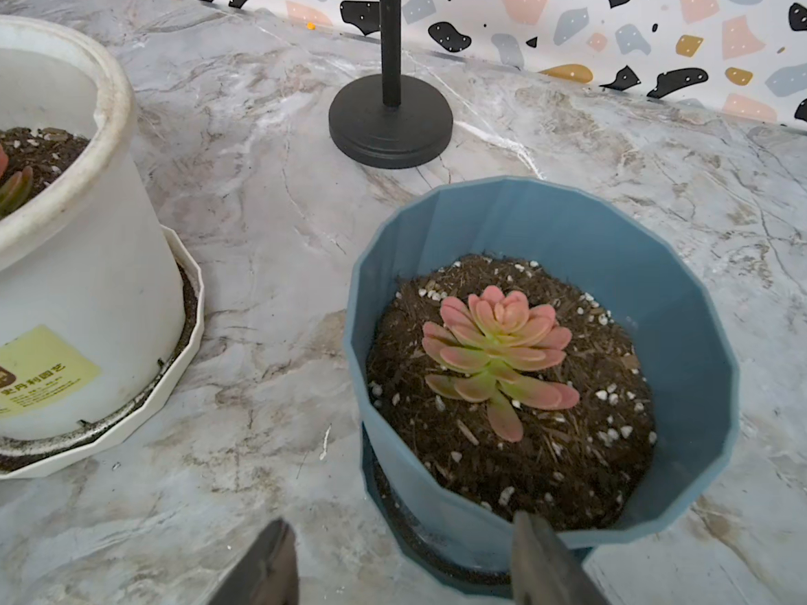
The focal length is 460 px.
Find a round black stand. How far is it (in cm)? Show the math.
Location: (384, 136)
Endpoints: (328, 120), (452, 123)
Apparent span = sqrt((452 - 328)^2 + (123 - 120)^2) = 124 px
Actual span: about 10.7 cm
Distance = focal length * actual span / apparent span = 460 * 10.7 / 124 = 39.7 cm
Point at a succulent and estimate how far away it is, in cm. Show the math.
Location: (498, 339)
Endpoints: (440, 312), (574, 405)
Apparent span = sqrt((574 - 440)^2 + (405 - 312)^2) = 163 px
Actual span: about 6.4 cm
Distance = focal length * actual span / apparent span = 460 * 6.4 / 163 = 18.1 cm
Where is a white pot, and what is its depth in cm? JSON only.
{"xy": [54, 296], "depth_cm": 18.5}
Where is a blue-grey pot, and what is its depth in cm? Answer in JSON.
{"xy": [525, 219], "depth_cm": 22.0}
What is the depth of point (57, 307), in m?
0.189
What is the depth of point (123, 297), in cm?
22.2
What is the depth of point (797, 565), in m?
0.239
